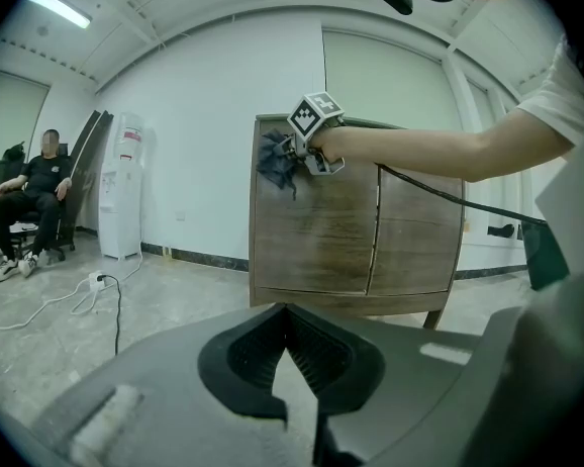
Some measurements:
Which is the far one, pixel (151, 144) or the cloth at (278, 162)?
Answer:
pixel (151, 144)
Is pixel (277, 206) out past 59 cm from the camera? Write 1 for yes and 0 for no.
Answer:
0
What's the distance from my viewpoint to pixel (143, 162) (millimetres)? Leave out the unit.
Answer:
950
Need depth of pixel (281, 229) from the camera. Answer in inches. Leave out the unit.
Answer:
17.0
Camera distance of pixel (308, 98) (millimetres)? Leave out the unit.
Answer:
222
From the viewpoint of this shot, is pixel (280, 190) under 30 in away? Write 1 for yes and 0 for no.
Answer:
1
